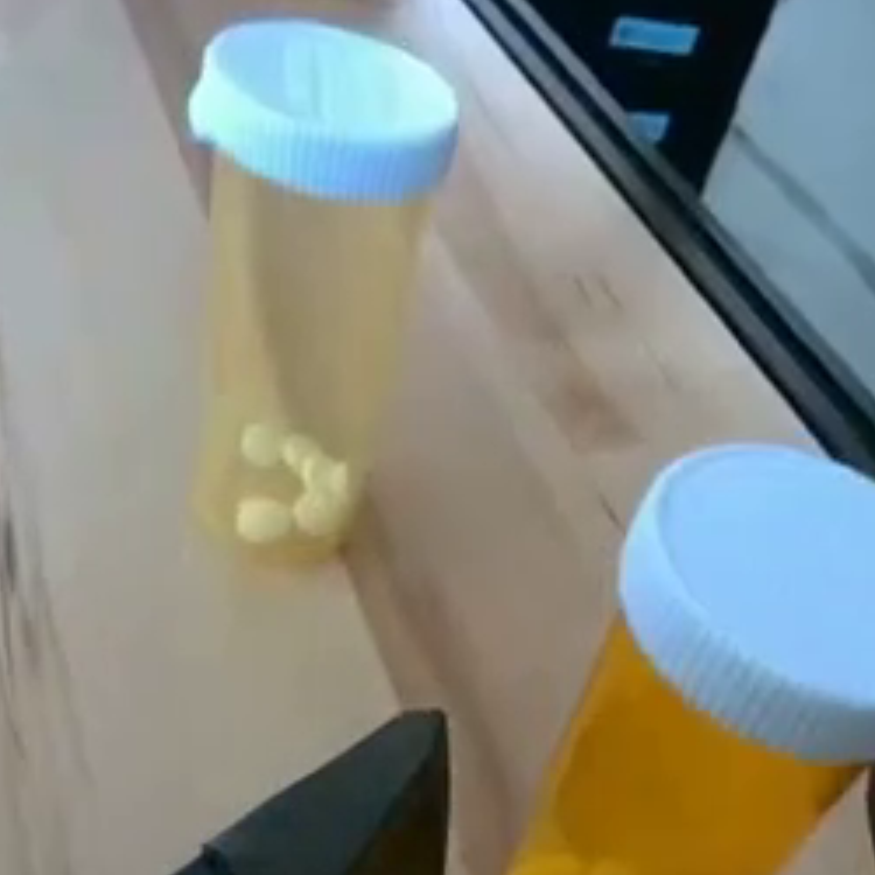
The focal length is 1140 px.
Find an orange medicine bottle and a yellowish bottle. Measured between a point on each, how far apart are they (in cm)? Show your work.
Orange medicine bottle: pixel (792, 645), depth ~ 7.3 cm
Yellowish bottle: pixel (327, 113), depth ~ 11.4 cm
Gap in the image plane ~ 6.4 cm
Depth gap = 11.4 - 7.3 = 4.1 cm
Straight-line distance = sqrt(gap in the image plane**2 + depth gap**2) = sqrt(6.4**2 + 4.1**2) = 7.6 cm
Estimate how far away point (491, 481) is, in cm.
17.5
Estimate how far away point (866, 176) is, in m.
2.749
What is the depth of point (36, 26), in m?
0.237
